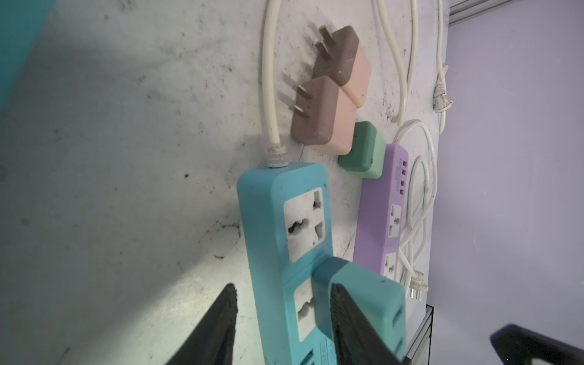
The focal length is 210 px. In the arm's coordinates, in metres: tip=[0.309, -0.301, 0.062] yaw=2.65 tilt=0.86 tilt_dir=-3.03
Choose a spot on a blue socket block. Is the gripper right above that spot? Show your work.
Blue socket block: pixel (283, 266)
Where the gripper would land: (235, 267)
Error right in the image ≈ 0.010 m
Error up in the image ≈ 0.007 m
Image right, in the arm's axes = (cos(yaw), sin(yaw)) = (cos(2.65), sin(2.65)) = (-0.882, 0.472)
Image up, in the arm's axes = (-sin(yaw), cos(yaw)) = (-0.472, -0.882)
Move = error right · image right + error up · image up = 0.010 · (-0.882, 0.472) + 0.007 · (-0.472, -0.882) = (-0.012, -0.001) m
Goal = tip + move = (0.309, -0.301) + (-0.012, -0.001) = (0.297, -0.302) m
Length of the move = √((-0.012)² + (-0.001)²) = 0.012 m
Lined up (within 0.02 m)? 0.012 < 0.02, so yes
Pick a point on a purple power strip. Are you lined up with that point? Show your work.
Purple power strip: pixel (382, 208)
Where the gripper would land: (235, 267)
Error right in the image ≈ 0.155 m
Error up in the image ≈ 0.020 m
Image right, in the arm's axes = (cos(yaw), sin(yaw)) = (cos(2.65), sin(2.65)) = (-0.882, 0.472)
Image up, in the arm's axes = (-sin(yaw), cos(yaw)) = (-0.472, -0.882)
Move = error right · image right + error up · image up = 0.155 · (-0.882, 0.472) + 0.020 · (-0.472, -0.882) = (-0.146, 0.056) m
Goal = tip + move = (0.309, -0.301) + (-0.146, 0.056) = (0.163, -0.245) m
Length of the move = √((-0.146)² + 0.056²) = 0.156 m
Lined up (within 0.02 m)? 0.156 ≥ 0.02, so no
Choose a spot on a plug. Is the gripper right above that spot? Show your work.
Plug: pixel (341, 64)
Where the gripper would land: (235, 267)
Error right in the image ≈ 0.068 m
Error up in the image ≈ 0.127 m
Image right, in the arm's axes = (cos(yaw), sin(yaw)) = (cos(2.65), sin(2.65)) = (-0.882, 0.472)
Image up, in the arm's axes = (-sin(yaw), cos(yaw)) = (-0.472, -0.882)
Move = error right · image right + error up · image up = 0.068 · (-0.882, 0.472) + 0.127 · (-0.472, -0.882) = (-0.120, -0.080) m
Goal = tip + move = (0.309, -0.301) + (-0.120, -0.080) = (0.189, -0.381) m
Length of the move = √((-0.120)² + (-0.080)²) = 0.144 m
Lined up (within 0.02 m)? 0.144 ≥ 0.02, so no
